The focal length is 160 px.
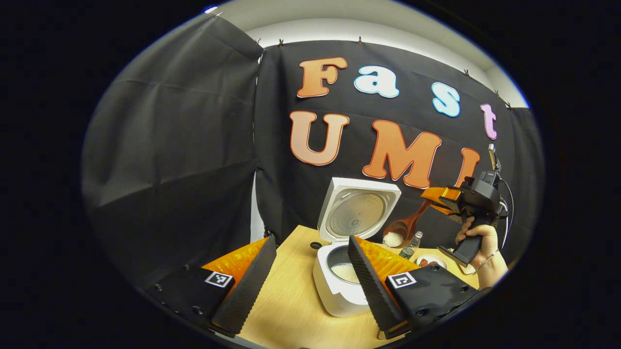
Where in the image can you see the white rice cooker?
(336, 296)

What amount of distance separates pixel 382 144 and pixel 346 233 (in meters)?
0.485

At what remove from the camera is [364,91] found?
645mm

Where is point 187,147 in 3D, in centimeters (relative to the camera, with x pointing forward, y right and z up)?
(45.9, -47.7, 12.9)

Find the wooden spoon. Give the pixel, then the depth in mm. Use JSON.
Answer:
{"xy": [412, 223], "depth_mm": 292}

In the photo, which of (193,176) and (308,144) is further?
(308,144)

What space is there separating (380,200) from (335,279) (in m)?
0.283

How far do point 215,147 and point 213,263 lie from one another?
2.205 ft

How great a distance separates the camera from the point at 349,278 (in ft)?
1.275

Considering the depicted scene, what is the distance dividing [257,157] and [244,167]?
129 millimetres

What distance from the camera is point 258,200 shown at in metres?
0.960

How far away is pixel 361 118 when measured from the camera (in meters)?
0.675

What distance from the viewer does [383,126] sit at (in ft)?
2.106

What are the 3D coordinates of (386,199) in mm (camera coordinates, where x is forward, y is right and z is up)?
(422, 232, -80)

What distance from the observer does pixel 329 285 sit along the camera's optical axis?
29.0 centimetres

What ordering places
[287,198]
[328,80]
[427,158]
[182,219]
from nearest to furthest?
[182,219] < [427,158] < [328,80] < [287,198]

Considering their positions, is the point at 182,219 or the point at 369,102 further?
the point at 369,102

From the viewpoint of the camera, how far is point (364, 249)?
0.113m

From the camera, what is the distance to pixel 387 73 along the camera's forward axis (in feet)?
1.885
